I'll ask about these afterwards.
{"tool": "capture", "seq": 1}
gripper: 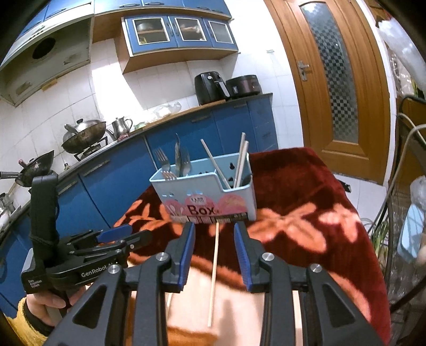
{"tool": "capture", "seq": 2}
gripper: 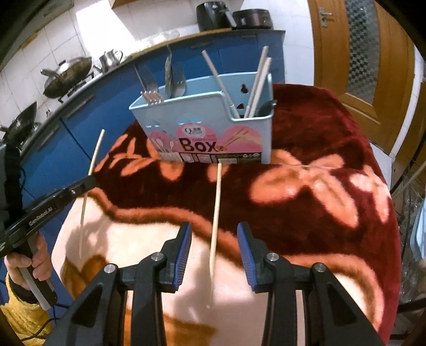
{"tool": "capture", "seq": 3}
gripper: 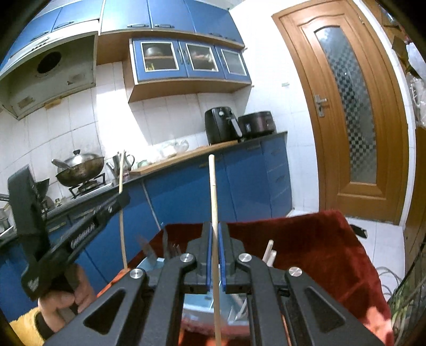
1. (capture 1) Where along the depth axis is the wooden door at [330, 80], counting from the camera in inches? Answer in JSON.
{"value_in": 33.4}
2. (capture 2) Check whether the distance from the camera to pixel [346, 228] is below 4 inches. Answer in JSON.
{"value": false}
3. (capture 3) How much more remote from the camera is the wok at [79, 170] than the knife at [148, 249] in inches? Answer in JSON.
{"value_in": 14.4}
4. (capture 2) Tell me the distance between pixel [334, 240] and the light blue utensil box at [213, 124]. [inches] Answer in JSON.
{"value_in": 7.3}
